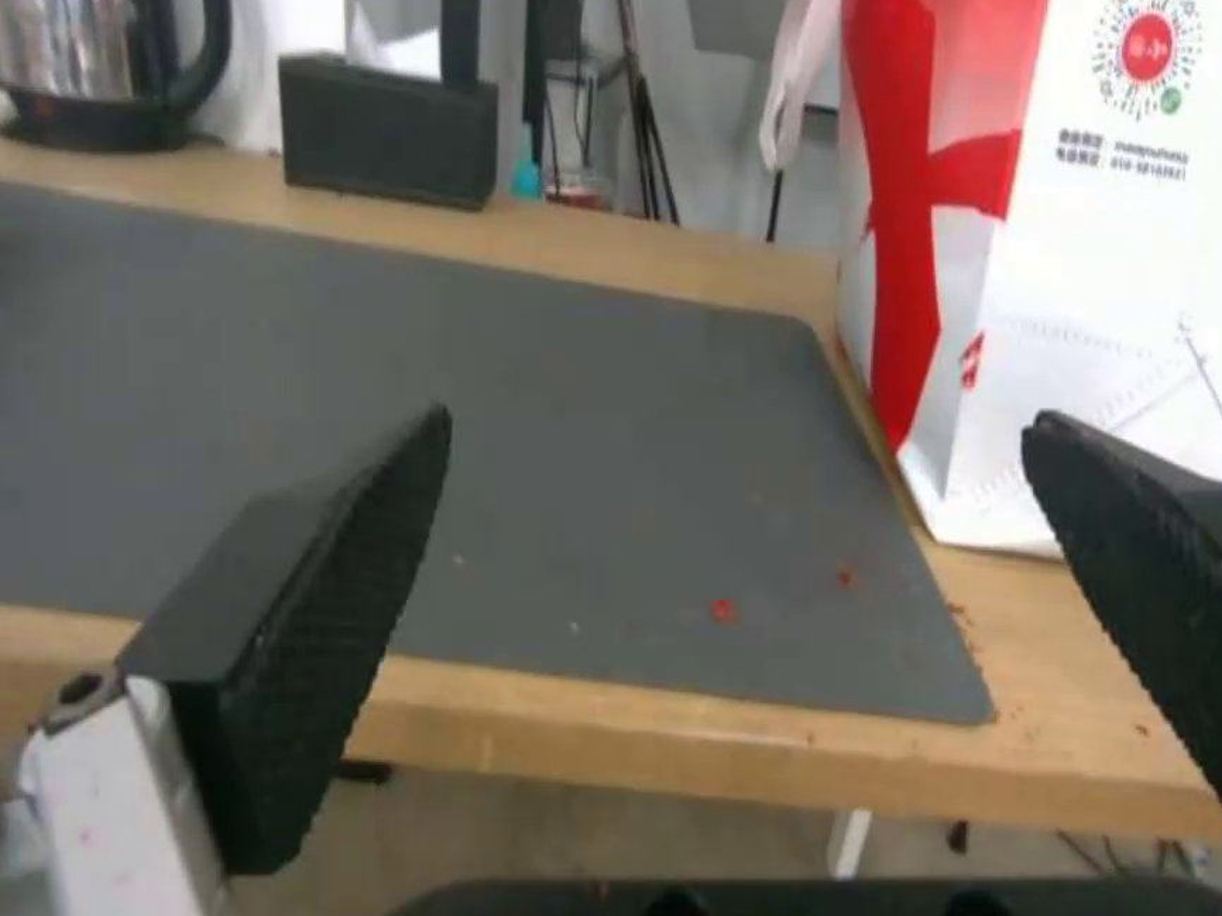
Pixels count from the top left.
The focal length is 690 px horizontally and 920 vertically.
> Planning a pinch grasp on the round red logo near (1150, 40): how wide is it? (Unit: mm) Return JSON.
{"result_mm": 22}
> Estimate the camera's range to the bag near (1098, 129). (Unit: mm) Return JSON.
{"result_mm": 300}
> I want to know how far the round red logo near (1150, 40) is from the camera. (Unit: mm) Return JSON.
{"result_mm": 291}
